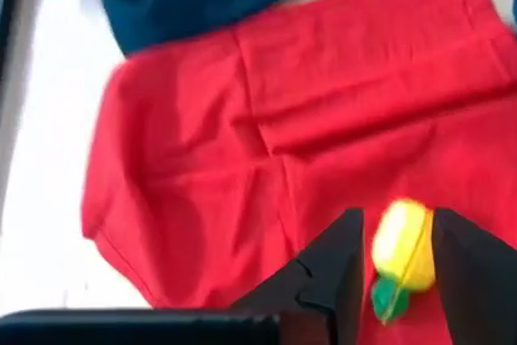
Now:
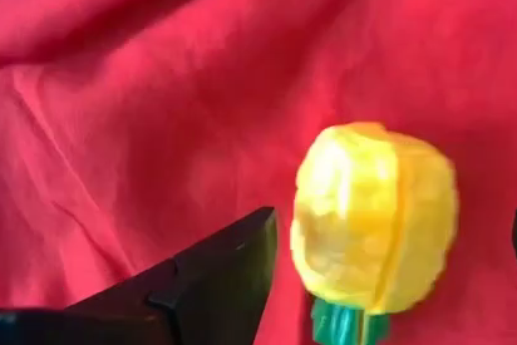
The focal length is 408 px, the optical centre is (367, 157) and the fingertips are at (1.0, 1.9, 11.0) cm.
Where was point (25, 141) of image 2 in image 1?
[277, 183]
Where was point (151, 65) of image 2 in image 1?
[336, 163]
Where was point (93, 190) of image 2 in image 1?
[297, 208]
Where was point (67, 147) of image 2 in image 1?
[294, 189]
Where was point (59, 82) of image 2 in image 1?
[300, 163]
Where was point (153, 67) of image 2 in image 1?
[337, 164]
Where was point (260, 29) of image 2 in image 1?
[383, 157]
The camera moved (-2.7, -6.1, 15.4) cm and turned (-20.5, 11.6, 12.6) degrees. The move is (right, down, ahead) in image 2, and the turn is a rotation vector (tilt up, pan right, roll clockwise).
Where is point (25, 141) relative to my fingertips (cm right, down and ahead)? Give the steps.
In image 1: (277, 183)
Lens distortion: small
Corrected for the turn = (277, 183) rotated by (20.5, -11.6, -12.6) degrees = (172, 62)
Shift in x = 172 - 25 = 147 px
Pixels from centre = 172 - 367 = -195 px
Depth = (focal length * move right - pixels from centre * move ahead) / shift = (408 * (-2.7) - (-195) * 15.4) / 147 = (-1101.6 - (-3003)) / 147 = 1901.4 / 147 = 12.9 cm
Right of the camera ~ -11.0 cm
Down from the camera ~ -0.5 cm
Offset = (right, down, depth) - fingertips = (-11.0, -0.5, 12.9) - (1.0, 1.9, 11.0) = (-12.0, -2.4, 1.9) cm
If I closed now, would that point be between the fingertips? no
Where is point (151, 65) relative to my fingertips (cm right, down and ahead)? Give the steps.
In image 1: (336, 163)
Lens distortion: small
Corrected for the turn = (336, 163) rotated by (20.5, -11.6, -12.6) degrees = (231, 27)
Shift in x = 231 - 151 = 80 px
Pixels from centre = 231 - 367 = -136 px
Depth = (focal length * move right - pixels from centre * move ahead) / shift = (408 * (-2.7) - (-136) * 15.4) / 80 = (-1101.6 - (-2094.4)) / 80 = 992.8 / 80 = 12.4 cm
Right of the camera = (x - centre x) * depth / focal length = (151 - 367) * 12.4 / 408 = -6.6 cm
Down from the camera = (y - centre y) * depth / focal length = (65 - 157) * 12.4 / 408 = -2.8 cm
Offset = (right, down, depth) - fingertips = (-6.6, -2.8, 12.4) - (1.0, 1.9, 11.0) = (-7.6, -4.7, 1.4) cm
If I closed now, would that point be between the fingertips? no
